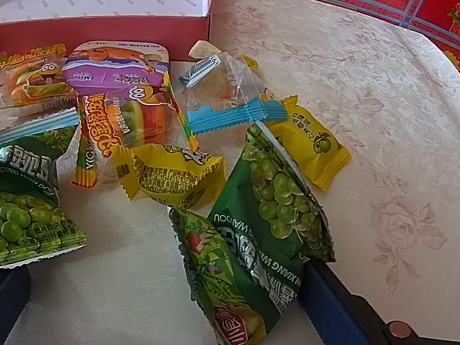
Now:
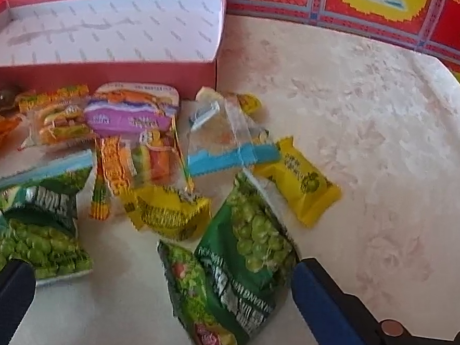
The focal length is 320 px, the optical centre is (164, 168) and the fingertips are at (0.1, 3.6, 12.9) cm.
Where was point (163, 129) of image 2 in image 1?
[155, 84]
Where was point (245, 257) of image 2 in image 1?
[269, 222]
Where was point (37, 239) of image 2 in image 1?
[13, 209]
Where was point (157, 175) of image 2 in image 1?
[152, 134]
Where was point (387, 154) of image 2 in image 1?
[387, 121]
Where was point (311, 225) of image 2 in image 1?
[325, 188]
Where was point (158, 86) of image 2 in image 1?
[145, 43]
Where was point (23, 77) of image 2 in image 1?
out of view
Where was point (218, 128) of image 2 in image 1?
[219, 83]
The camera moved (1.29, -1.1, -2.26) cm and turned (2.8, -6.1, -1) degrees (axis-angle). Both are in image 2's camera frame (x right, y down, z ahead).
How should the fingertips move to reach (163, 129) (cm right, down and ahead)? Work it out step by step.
Match in image 1: (155, 84)
Lens distortion: small
Without the rotation = (155, 84) rotated by (-2.8, 6.1, 1) degrees = (190, 100)
Disparity in y = 100 - 129 = -29 px
Pixels from centre = 100 - 168 = -68 px
Depth = (focal length * move down - pixels from centre * move ahead) / disparity = (320 * (-1.1) - (-68) * (-2.26)) / (-29) = (-352 - 153.68) / (-29) = -505.68 / (-29) = 17.4 cm
Right of the camera = (x - centre x) * depth / focal length = (163 - 164) * 17.4 / 320 = -0.1 cm
Down from the camera = (y - centre y) * depth / focal length = (129 - 168) * 17.4 / 320 = -2.1 cm
From the fingertips = (right, down, depth) - fingertips = (-0.1, -2.1, 17.4) - (0.1, 3.6, 12.9) = (-0.2, -5.7, 4.5) cm
Is that point where the fingertips would close? no
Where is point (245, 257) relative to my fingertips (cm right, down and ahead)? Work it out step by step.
Match in image 1: (269, 222)
Lens distortion: small
Without the rotation = (269, 222) rotated by (-2.8, 6.1, 1) degrees = (308, 243)
Disparity in x = 308 - 245 = 63 px
Pixels from centre = 308 - 164 = 144 px
Depth = (focal length * move right - pixels from centre * move ahead) / disparity = (320 * 1.29 - 144 * (-2.26)) / 63 = (412.8 - (-325.44)) / 63 = 738.24 / 63 = 11.7 cm
Right of the camera: about 3.1 cm
Down from the camera: about 3.4 cm
From the fingertips = (right, down, depth) - fingertips = (3.1, 3.4, 11.7) - (0.1, 3.6, 12.9) = (3.0, -0.2, -1.2) cm
Is that point where the fingertips would close? maybe
